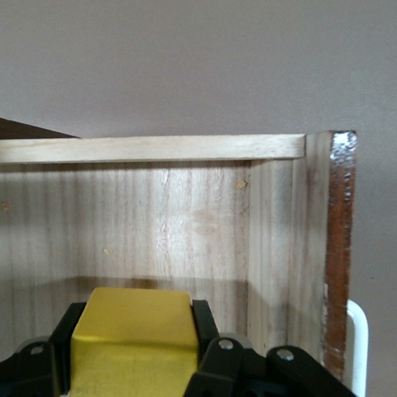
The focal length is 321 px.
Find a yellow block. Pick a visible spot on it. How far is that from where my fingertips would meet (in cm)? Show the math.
Where the fingertips would meet: pixel (138, 316), depth ≈ 16.4 cm
Yellow block: pixel (134, 337), depth ≈ 12.1 cm
Ahead = object depth - fingertip depth = 12.1 - 16.4 = -4.3 cm
Right of the fingertips ≈ 0.1 cm
Down from the fingertips ≈ -0.8 cm
Distance = sqrt(ahead^2 + right^2 + down^2) = sqrt((-4.3)^2 + 0.1^2 + (-0.8)^2) = 4.4 cm
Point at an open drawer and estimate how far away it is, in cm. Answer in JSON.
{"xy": [100, 223], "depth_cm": 18.5}
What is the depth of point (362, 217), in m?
0.288
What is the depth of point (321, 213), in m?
0.121
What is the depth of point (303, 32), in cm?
27.4
